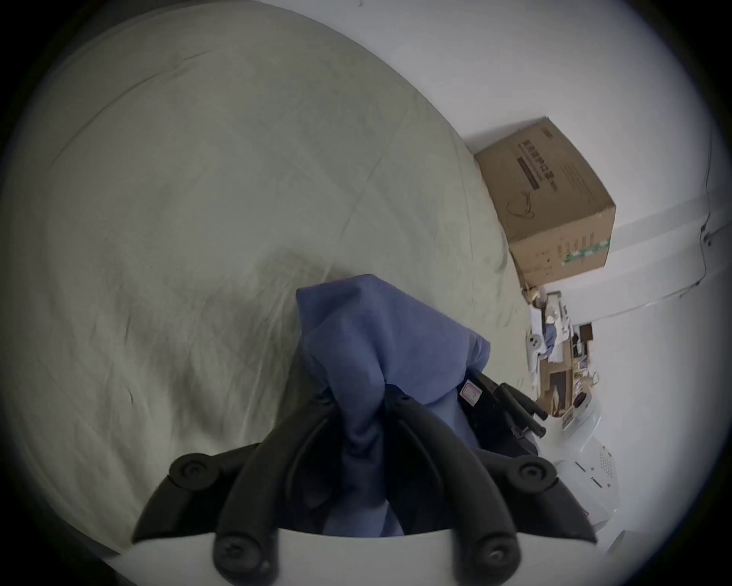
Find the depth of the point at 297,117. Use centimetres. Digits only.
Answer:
15.3
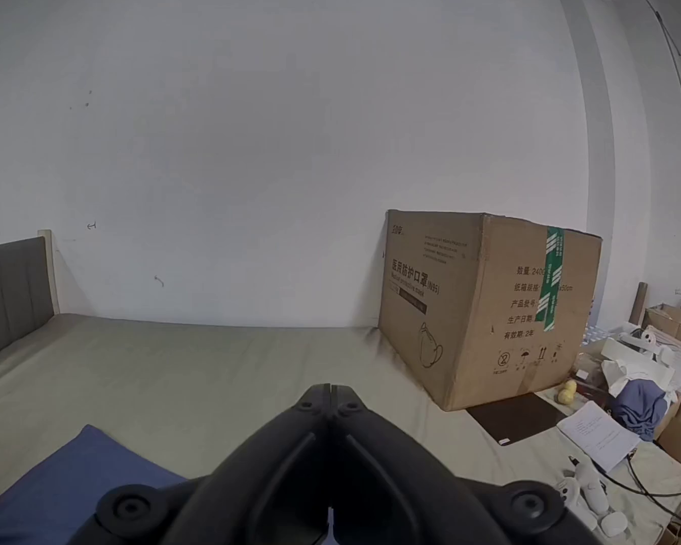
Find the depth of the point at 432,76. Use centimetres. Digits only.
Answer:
105.2
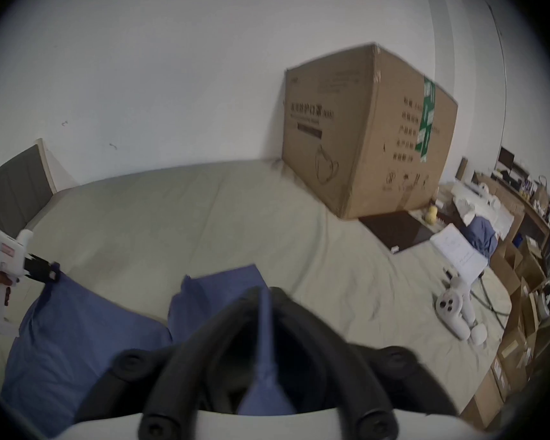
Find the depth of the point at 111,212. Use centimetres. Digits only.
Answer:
44.8
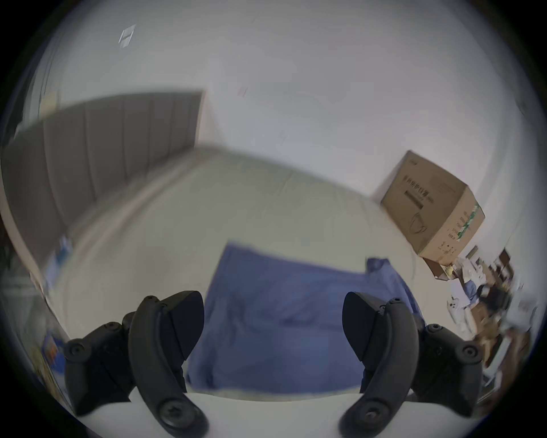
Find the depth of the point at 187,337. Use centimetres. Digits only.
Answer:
6.6
